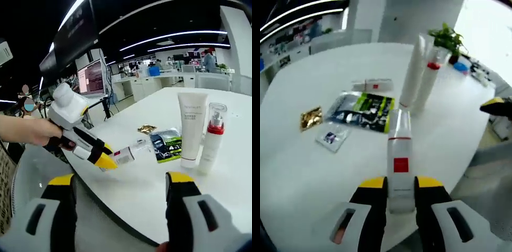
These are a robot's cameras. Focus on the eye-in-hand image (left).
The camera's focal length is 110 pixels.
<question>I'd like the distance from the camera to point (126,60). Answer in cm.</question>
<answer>about 477.5 cm</answer>
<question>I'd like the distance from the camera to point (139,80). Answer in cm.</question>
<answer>about 276.4 cm</answer>
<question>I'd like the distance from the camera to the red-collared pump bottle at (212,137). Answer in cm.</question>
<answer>about 16.2 cm</answer>
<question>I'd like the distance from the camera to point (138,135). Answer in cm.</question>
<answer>about 43.9 cm</answer>
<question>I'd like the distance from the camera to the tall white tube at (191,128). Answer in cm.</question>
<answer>about 19.4 cm</answer>
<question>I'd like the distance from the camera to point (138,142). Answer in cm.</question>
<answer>about 39.4 cm</answer>
